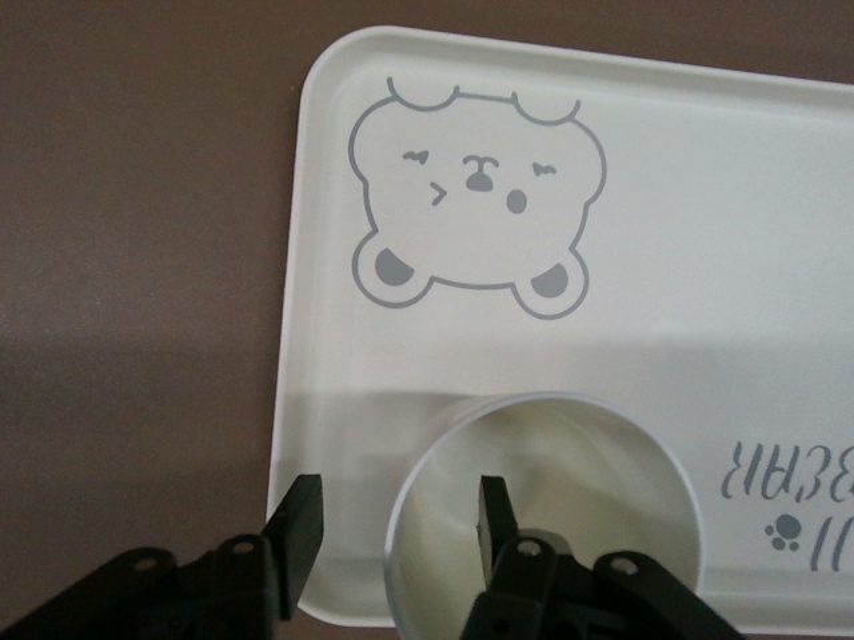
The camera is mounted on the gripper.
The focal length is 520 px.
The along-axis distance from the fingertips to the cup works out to 2.0 centimeters.
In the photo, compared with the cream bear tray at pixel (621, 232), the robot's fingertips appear lower.
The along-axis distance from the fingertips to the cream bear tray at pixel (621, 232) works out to 5.5 centimeters.
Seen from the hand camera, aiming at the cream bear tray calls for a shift up.
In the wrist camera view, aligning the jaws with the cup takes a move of 6.7 centimeters to the right and 0.5 centimeters up.
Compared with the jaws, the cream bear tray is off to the right.
